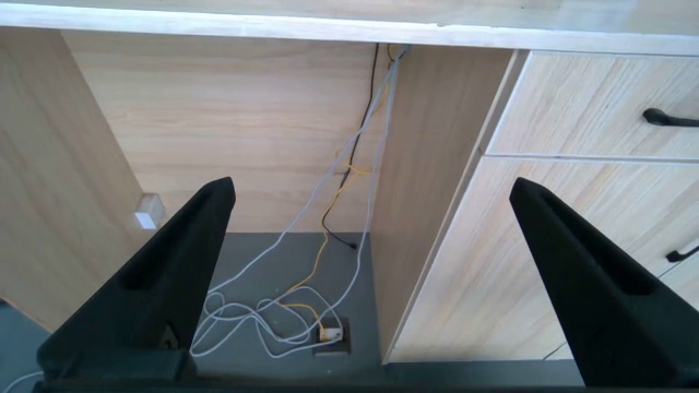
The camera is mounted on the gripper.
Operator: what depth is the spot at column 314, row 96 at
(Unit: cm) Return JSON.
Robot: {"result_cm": 96}
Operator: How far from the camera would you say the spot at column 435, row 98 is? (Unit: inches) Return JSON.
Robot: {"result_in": 24}
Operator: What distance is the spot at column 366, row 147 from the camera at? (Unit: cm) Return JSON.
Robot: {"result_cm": 108}
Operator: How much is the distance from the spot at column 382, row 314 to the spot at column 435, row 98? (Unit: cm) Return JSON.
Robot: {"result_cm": 69}
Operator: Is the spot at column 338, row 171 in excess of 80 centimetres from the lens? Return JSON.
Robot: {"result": true}
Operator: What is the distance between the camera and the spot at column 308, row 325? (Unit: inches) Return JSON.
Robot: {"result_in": 46}
